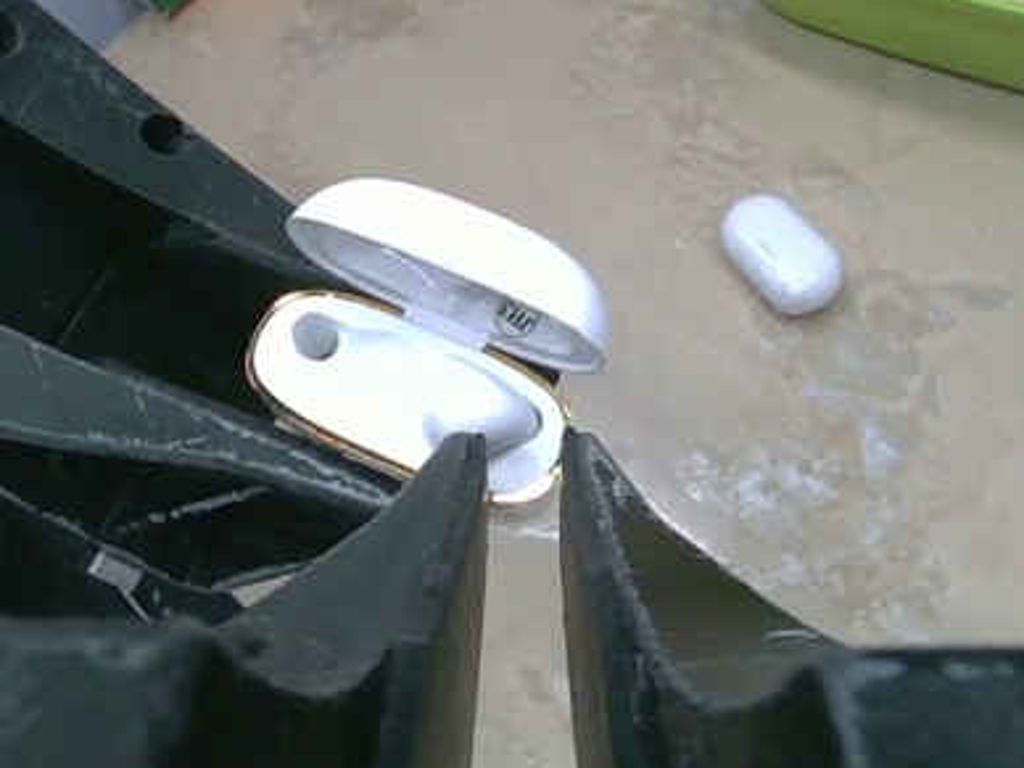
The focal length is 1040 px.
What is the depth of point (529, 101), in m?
0.596
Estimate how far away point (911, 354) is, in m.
0.467
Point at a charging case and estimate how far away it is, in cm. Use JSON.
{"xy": [457, 283], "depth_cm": 15.8}
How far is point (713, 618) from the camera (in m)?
0.080
